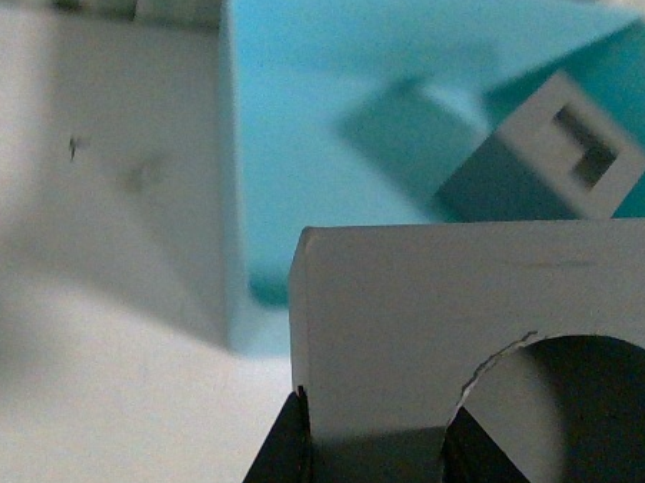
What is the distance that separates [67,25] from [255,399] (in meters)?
0.277

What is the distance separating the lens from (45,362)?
0.952 ft

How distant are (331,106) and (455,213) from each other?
0.389 ft

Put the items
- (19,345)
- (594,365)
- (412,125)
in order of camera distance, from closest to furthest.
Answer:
(594,365), (19,345), (412,125)

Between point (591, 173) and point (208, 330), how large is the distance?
0.249 meters

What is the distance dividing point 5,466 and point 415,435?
25.7 cm

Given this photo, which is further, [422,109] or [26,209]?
[422,109]

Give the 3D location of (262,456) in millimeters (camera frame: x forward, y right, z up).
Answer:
(79, -9, -31)

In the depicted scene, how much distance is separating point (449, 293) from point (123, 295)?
265mm

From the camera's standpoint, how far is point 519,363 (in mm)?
110

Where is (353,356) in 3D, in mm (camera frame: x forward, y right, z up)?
(87, 5, -18)

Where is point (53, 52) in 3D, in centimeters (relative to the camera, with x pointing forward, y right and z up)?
(37.3, -17.5, 12.3)

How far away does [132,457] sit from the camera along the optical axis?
0.925 ft

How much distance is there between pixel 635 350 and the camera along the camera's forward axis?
0.095 meters

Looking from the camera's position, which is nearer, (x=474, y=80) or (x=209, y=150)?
(x=209, y=150)

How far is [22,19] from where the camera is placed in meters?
0.377

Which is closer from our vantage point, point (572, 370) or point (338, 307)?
point (338, 307)

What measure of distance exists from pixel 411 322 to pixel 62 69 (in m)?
0.357

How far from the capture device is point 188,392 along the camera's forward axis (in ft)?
0.999

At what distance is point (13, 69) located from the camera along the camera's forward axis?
14.15 inches

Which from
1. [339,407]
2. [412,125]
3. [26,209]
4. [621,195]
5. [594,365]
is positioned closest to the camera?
[339,407]

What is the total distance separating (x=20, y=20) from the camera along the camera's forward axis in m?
0.376

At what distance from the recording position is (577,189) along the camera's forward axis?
341 mm
